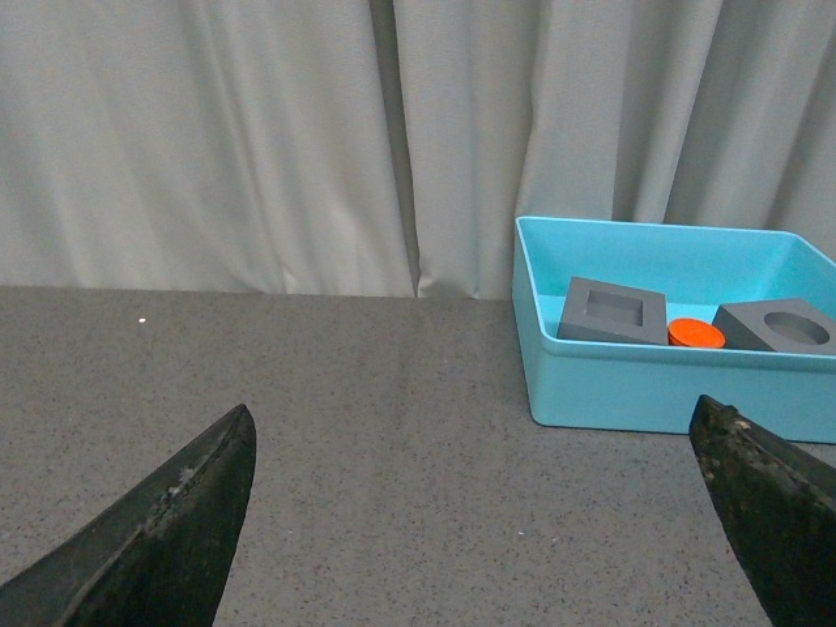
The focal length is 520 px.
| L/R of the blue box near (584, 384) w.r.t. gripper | right |
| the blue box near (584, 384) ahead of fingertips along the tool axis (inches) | 10.5 |
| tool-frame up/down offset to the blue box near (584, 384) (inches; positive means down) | 7.6 |
